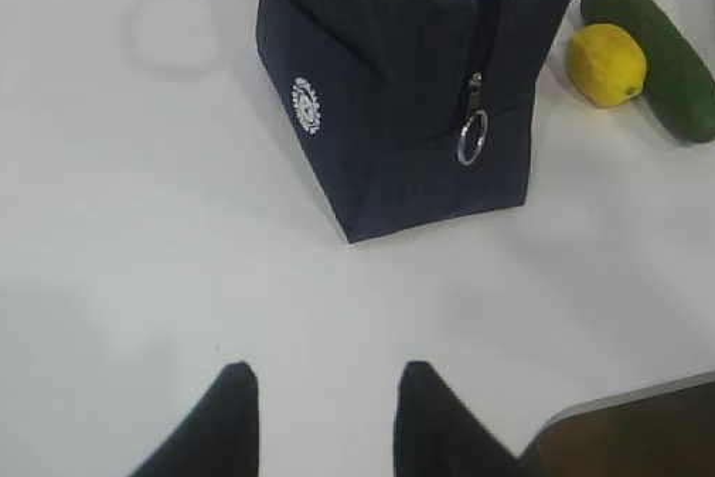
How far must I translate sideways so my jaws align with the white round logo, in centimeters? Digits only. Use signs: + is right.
-0.9
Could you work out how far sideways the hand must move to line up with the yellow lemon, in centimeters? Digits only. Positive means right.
19.2
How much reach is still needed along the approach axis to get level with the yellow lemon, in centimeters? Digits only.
38.2
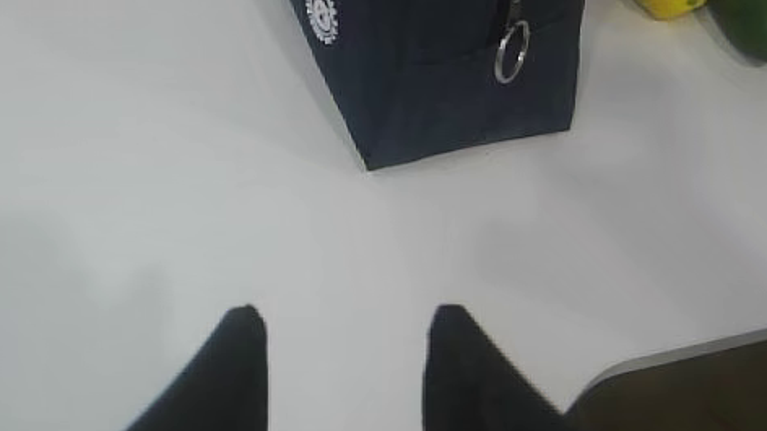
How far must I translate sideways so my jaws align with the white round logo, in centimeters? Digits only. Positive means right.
-0.9
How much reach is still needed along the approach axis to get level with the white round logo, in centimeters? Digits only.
30.7
